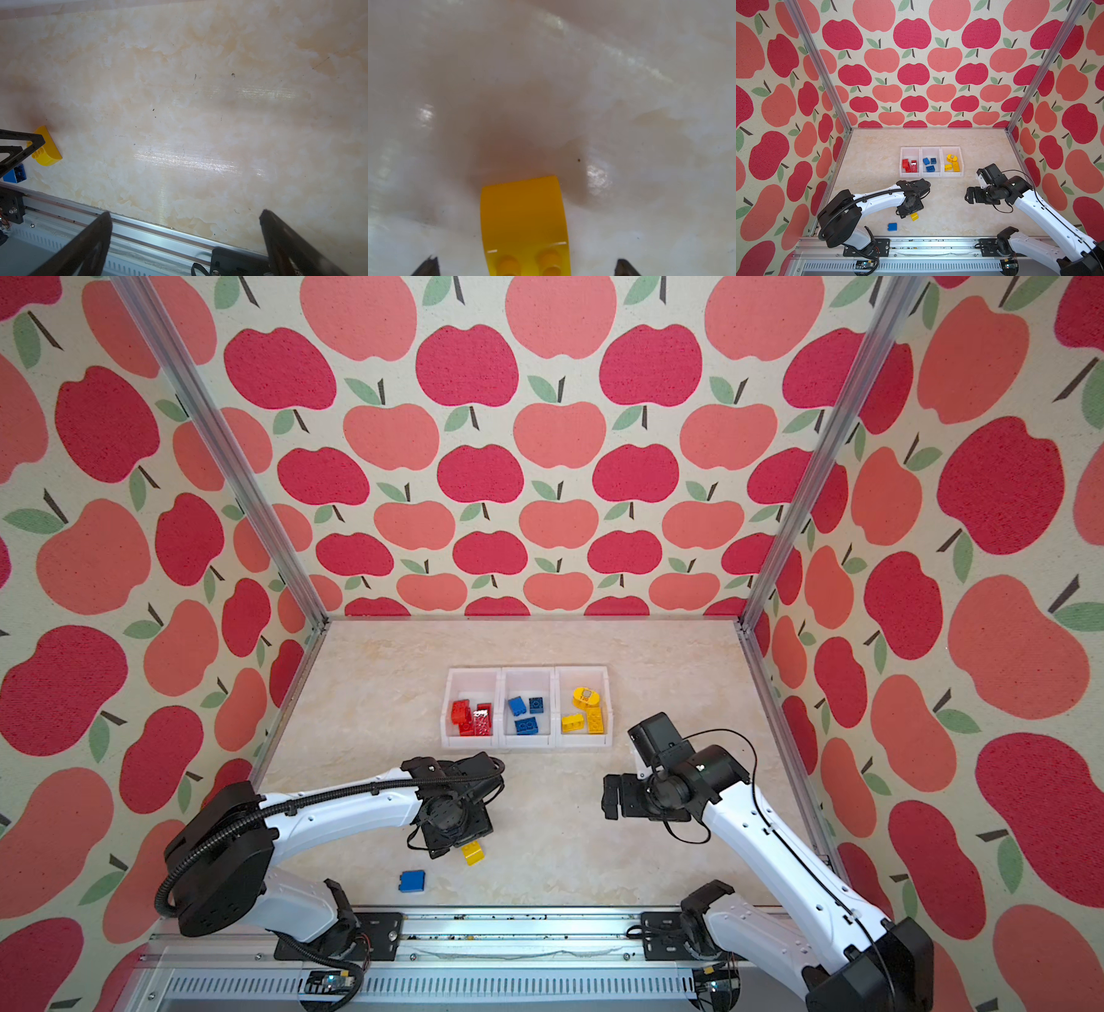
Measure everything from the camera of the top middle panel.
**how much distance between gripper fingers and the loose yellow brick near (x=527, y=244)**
approx. 0.9 centimeters

